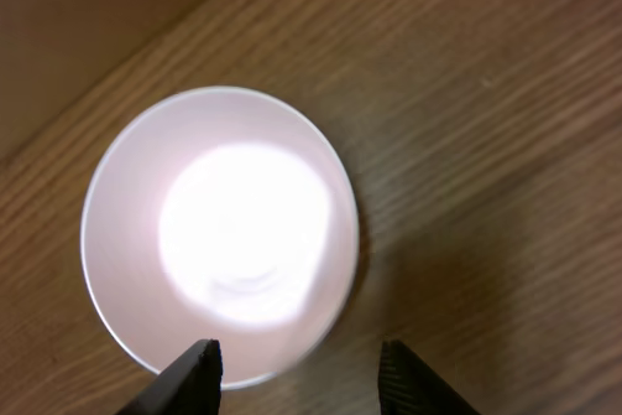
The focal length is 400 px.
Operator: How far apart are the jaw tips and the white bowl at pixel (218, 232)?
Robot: 11.7cm
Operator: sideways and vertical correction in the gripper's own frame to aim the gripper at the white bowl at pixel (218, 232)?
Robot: left by 3.8cm; down by 2.0cm
